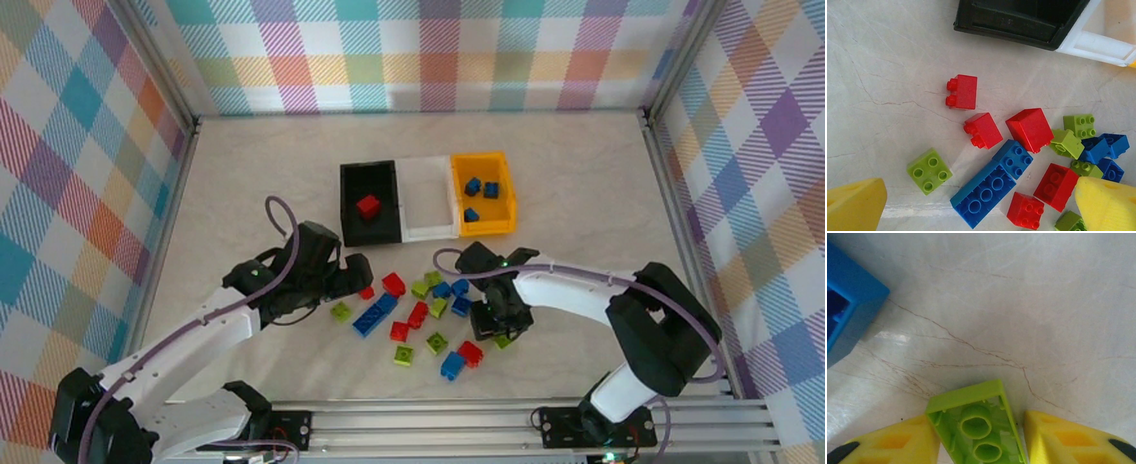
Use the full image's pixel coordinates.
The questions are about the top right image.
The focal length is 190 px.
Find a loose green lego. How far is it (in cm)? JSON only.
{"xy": [929, 171], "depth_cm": 17.7}
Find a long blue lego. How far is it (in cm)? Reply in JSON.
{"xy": [984, 192], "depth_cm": 19.7}
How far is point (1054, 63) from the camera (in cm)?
25.1
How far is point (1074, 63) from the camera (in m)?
0.263
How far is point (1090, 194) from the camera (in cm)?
8.2
